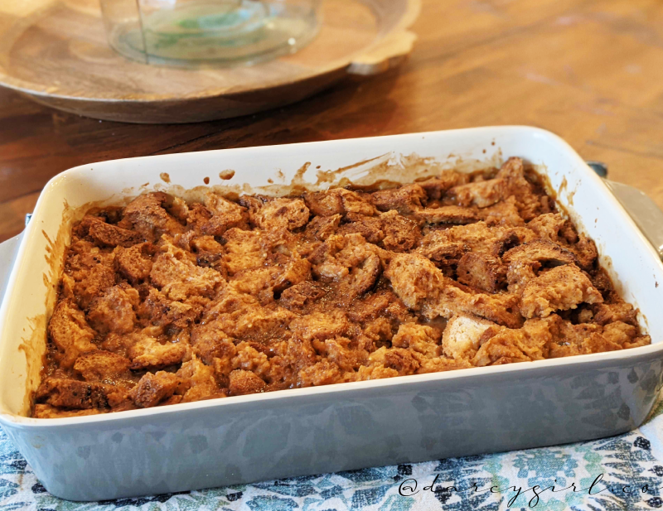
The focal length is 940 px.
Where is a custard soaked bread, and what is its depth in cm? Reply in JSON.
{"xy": [323, 291], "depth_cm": 52.3}
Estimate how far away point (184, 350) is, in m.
0.478
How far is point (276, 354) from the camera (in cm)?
48.0
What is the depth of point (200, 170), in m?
0.570
